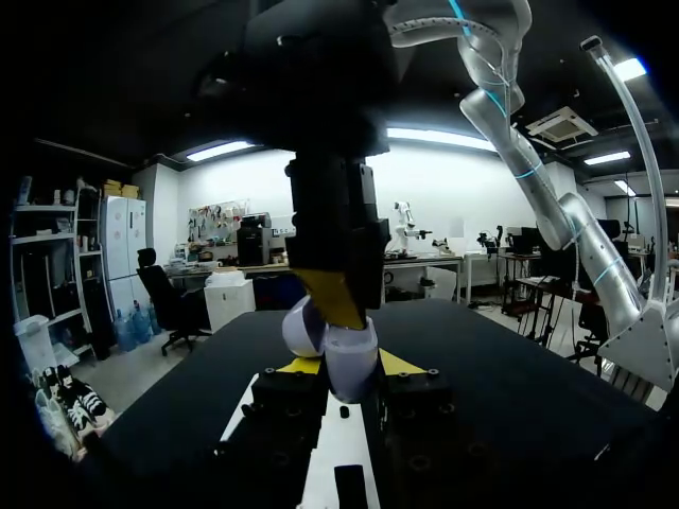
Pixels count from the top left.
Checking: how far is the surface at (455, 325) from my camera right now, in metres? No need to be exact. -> 0.48
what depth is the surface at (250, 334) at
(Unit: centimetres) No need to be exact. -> 48
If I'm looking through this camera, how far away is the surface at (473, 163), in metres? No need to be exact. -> 3.06
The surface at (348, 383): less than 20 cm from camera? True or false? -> true
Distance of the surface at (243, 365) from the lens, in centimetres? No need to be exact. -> 34
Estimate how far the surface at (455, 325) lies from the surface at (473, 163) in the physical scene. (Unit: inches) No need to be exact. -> 142
